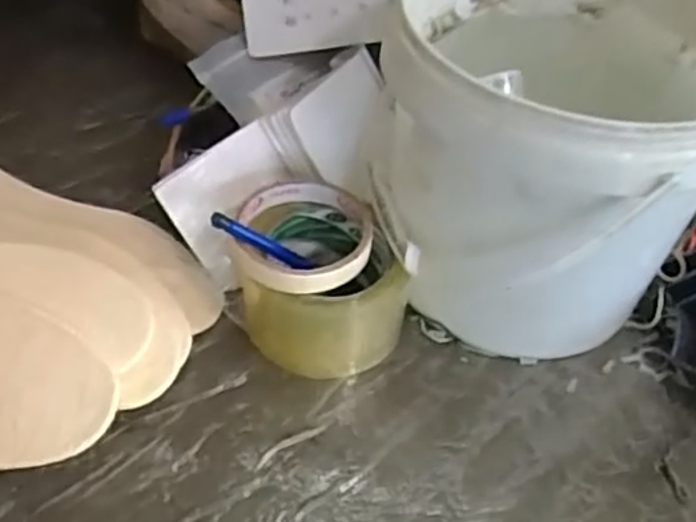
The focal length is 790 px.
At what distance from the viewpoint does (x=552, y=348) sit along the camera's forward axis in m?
0.513

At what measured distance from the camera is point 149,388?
46.0 centimetres

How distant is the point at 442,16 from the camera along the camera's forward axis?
516 mm

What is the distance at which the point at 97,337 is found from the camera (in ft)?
1.491

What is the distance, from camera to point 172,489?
0.438 m

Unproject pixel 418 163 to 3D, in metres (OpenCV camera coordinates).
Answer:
(0.041, -0.056, 0.455)

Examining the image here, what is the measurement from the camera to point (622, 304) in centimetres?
50.3

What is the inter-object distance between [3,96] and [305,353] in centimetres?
39.7

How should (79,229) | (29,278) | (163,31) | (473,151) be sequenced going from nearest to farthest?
1. (473,151)
2. (29,278)
3. (79,229)
4. (163,31)

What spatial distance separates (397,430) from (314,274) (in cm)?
10.7

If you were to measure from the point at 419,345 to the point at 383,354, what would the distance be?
3.0 centimetres

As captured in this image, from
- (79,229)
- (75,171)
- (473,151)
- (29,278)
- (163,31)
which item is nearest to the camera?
(473,151)

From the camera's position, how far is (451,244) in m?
0.476

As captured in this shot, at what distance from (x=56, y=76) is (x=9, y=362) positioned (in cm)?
35.7

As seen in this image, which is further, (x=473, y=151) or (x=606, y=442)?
(x=606, y=442)

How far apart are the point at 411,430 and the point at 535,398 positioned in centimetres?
8.4

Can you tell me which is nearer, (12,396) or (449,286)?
(12,396)

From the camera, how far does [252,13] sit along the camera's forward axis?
0.578m

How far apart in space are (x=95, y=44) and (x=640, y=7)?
19.45 inches

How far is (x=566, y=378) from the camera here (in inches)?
20.03

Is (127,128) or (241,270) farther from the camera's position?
(127,128)

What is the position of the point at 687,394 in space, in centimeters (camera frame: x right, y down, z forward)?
(21.5, 8.5, 50.6)

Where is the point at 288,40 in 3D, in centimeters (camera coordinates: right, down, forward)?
(-4.3, -15.9, 56.7)
